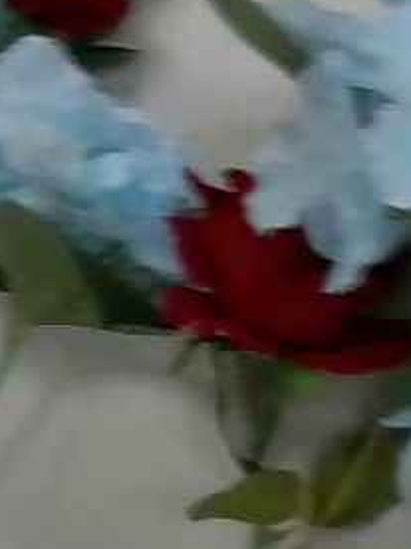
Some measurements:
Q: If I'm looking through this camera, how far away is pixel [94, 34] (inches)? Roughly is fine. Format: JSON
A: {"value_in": 16}
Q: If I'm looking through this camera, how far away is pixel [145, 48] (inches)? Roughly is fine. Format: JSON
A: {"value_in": 15}
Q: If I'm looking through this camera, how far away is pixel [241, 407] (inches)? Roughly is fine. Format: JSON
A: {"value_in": 13}
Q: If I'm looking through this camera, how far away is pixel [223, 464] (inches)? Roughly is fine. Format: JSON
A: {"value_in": 13}
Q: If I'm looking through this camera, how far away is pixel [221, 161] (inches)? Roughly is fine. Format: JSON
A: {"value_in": 14}
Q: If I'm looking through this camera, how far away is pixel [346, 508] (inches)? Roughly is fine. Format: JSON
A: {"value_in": 11}
